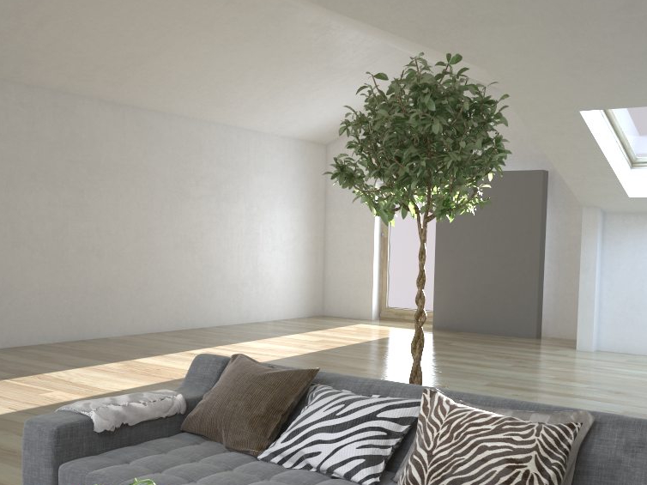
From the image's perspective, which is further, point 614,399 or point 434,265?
point 434,265

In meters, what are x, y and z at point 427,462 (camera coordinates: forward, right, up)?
(2.28, 0.32, -0.67)

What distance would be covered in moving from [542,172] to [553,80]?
3.45 m

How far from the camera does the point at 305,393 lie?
308 cm

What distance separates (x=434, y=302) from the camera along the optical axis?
35.7ft

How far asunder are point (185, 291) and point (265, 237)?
168 cm

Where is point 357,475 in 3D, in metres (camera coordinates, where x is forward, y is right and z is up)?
(2.52, 0.11, -0.78)

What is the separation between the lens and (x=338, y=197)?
40.6 feet

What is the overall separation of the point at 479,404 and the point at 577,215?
7.84m

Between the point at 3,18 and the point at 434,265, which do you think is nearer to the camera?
the point at 3,18

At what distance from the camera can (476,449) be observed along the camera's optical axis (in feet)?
7.23

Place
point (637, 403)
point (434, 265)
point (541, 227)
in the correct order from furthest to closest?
point (434, 265)
point (541, 227)
point (637, 403)

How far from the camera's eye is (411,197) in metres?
3.44

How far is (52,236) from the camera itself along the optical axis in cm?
879

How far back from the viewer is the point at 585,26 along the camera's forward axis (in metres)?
5.79

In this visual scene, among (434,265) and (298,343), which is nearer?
(298,343)

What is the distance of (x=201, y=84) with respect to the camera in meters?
9.50

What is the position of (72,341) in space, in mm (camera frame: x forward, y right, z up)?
(8970, -2839, -1135)

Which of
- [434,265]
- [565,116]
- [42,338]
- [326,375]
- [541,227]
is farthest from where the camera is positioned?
[434,265]

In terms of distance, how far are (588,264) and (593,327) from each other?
75 cm

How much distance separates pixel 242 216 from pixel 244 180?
51 centimetres

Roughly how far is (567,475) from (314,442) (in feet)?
2.91

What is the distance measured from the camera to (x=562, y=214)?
1002 cm
